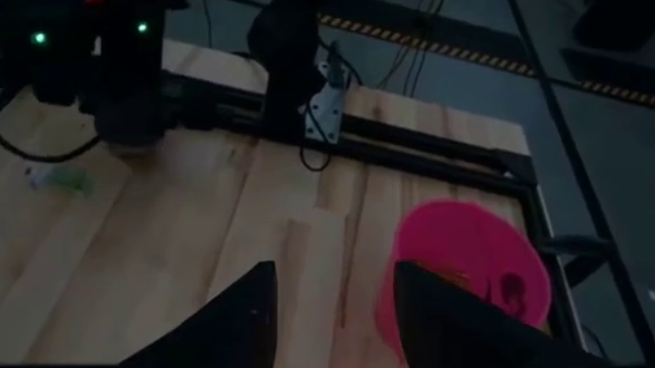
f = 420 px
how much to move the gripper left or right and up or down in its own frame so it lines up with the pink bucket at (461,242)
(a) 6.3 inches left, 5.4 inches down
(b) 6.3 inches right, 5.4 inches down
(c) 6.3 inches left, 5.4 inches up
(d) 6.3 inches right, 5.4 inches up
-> (b) 6.3 inches right, 5.4 inches down
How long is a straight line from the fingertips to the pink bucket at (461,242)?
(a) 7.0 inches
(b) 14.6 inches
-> (b) 14.6 inches
